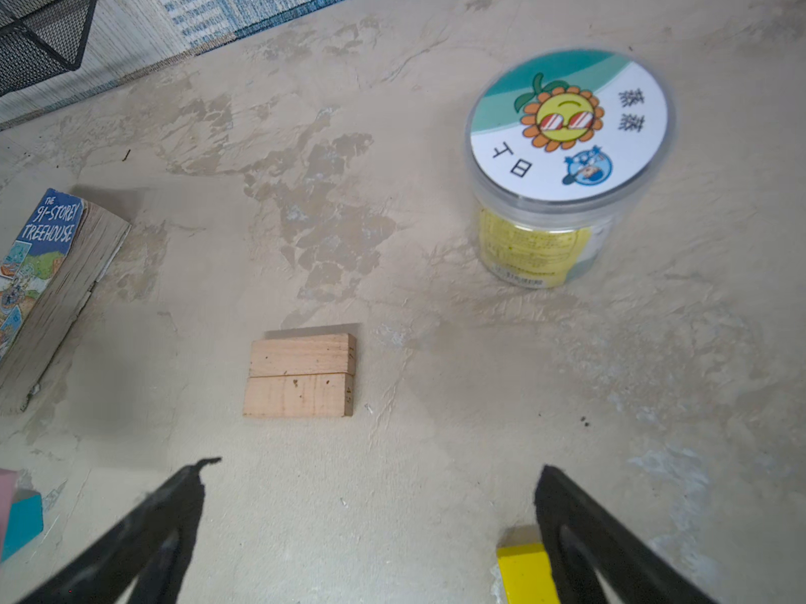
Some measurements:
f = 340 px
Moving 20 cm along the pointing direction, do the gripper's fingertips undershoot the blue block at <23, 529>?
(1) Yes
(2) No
2
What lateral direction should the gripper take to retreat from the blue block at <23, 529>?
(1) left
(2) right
2
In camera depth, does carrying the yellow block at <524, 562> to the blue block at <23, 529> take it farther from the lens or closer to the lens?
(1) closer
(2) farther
2
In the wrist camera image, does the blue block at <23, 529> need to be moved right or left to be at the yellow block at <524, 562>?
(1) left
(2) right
2
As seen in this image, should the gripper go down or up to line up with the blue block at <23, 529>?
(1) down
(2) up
1
